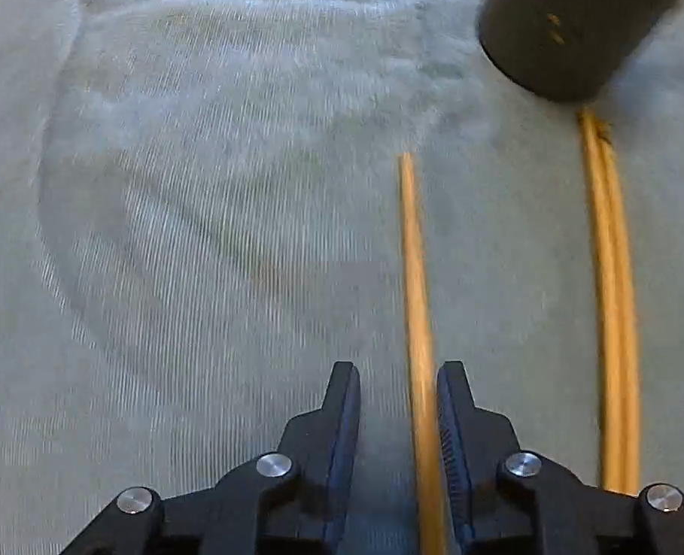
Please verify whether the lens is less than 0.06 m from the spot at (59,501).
no
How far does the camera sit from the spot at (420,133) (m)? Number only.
0.169
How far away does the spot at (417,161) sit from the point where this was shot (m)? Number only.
0.165
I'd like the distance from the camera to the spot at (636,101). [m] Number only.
0.191
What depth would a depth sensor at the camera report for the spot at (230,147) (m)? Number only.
0.161
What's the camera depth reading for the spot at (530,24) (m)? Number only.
0.156
